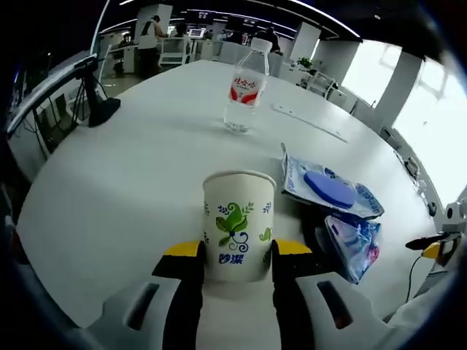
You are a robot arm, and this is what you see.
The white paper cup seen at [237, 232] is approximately 5.1 centimetres in width.
